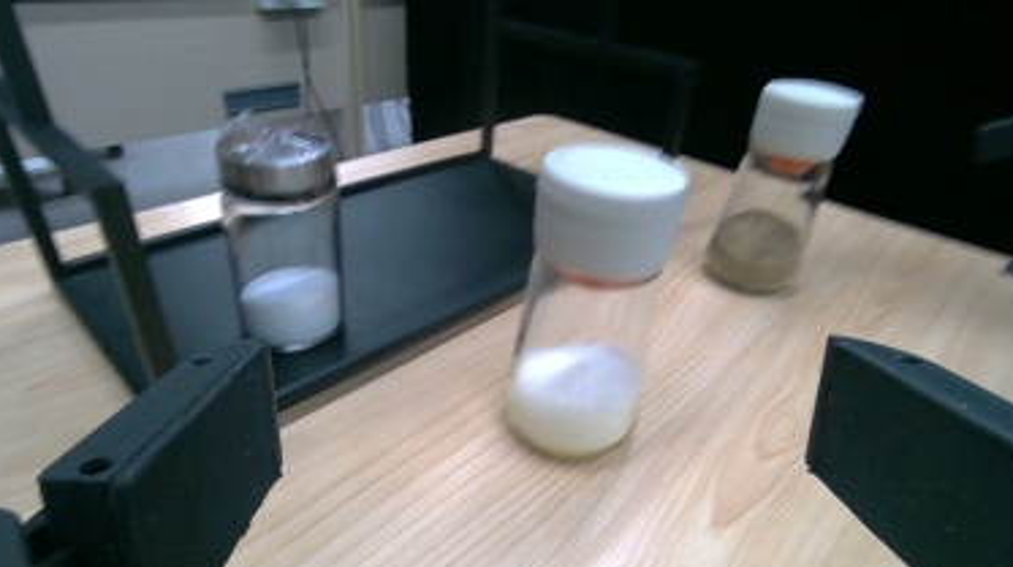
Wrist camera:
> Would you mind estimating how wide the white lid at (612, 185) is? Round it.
5 cm
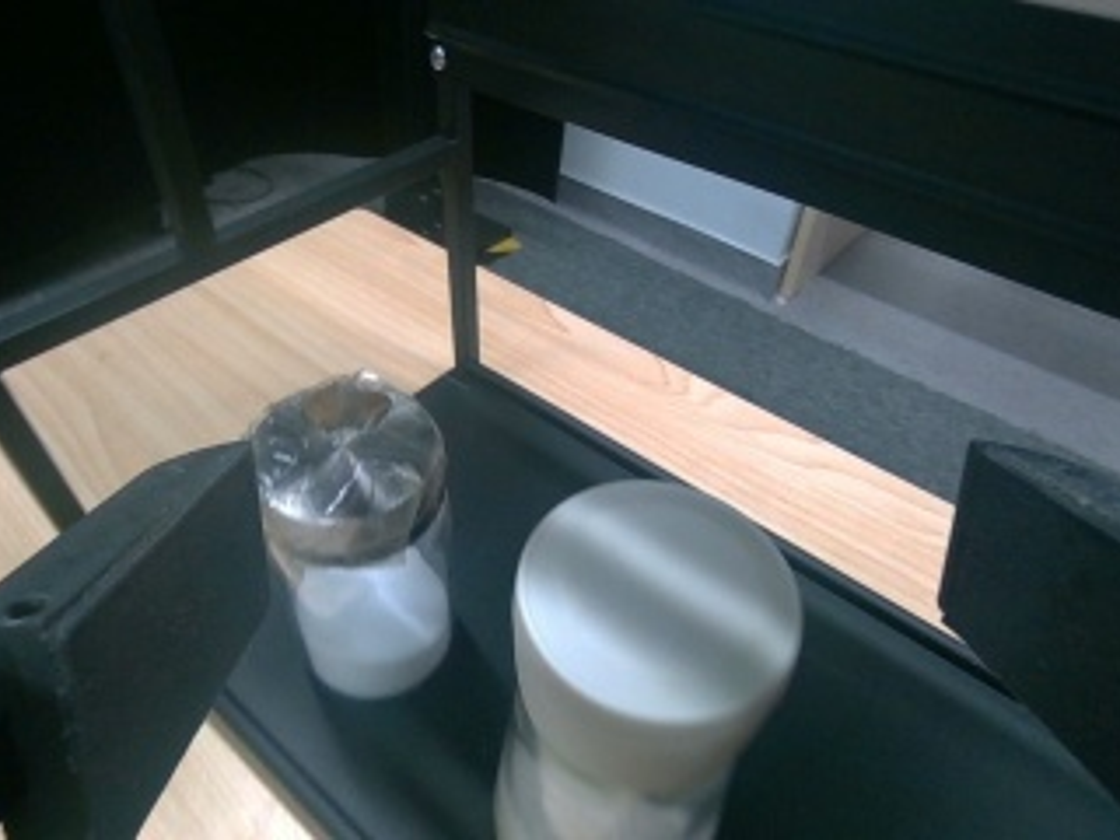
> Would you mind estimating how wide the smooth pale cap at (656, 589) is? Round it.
5 cm
